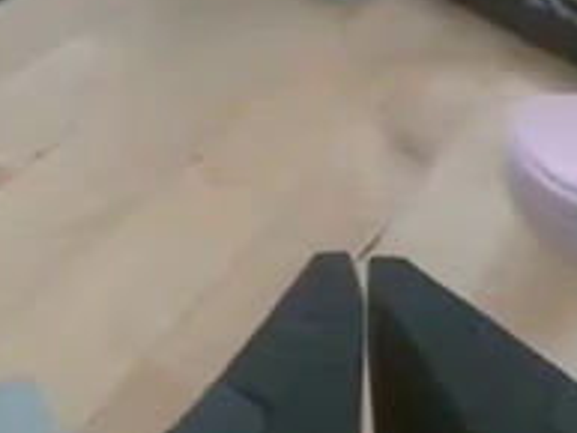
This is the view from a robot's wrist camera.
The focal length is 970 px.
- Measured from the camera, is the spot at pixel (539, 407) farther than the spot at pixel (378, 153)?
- No.
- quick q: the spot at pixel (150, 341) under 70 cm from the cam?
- Yes.
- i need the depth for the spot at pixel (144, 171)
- 43.4 cm.
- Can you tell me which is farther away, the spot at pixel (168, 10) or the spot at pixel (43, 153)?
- The spot at pixel (168, 10).
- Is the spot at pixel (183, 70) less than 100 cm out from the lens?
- Yes.
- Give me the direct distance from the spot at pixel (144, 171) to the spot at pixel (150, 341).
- 9.7 cm.
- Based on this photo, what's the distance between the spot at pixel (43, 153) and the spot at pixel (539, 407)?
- 37.3 cm.
